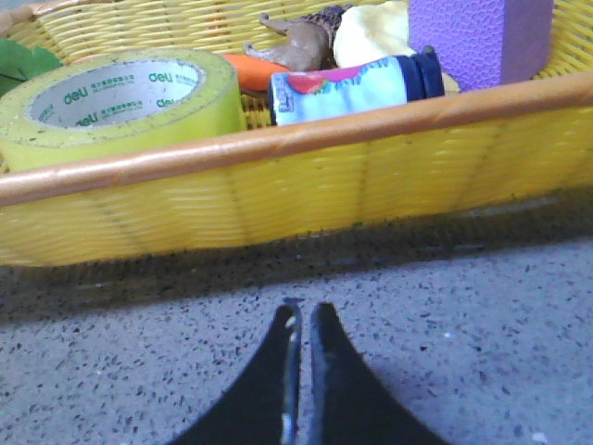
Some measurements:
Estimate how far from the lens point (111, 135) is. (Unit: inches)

The depth of point (111, 135) is 6.8 inches.

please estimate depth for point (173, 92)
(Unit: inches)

Point (173, 92) appears at a camera distance of 9.9 inches.

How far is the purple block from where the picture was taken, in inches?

The photo places the purple block at a depth of 9.7 inches.

